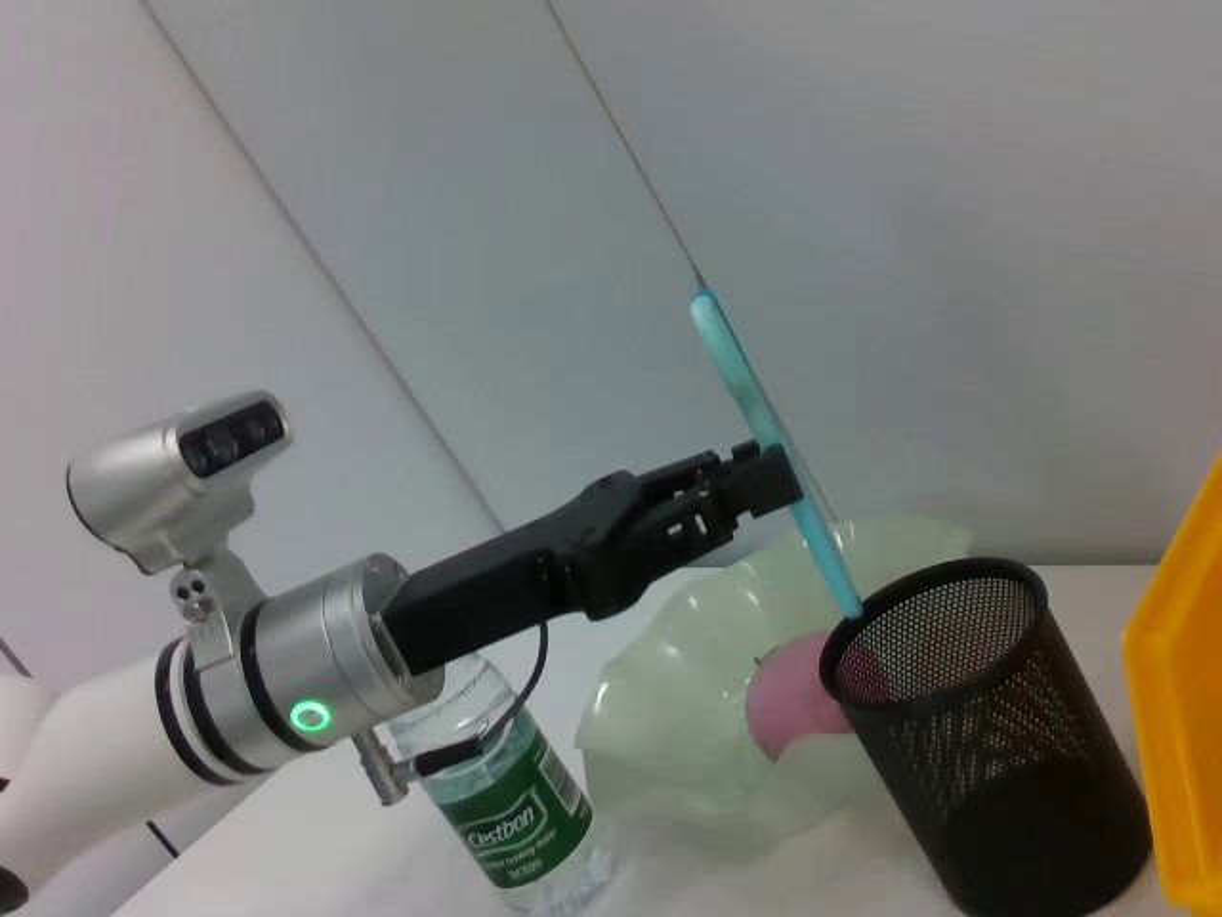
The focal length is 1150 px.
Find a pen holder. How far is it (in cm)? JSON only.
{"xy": [984, 747], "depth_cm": 37.4}
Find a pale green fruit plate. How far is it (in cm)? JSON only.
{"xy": [671, 667], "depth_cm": 62.7}
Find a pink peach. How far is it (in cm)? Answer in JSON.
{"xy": [785, 700], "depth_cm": 51.9}
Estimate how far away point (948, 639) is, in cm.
44.2
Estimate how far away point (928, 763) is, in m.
0.383
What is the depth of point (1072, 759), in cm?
38.1
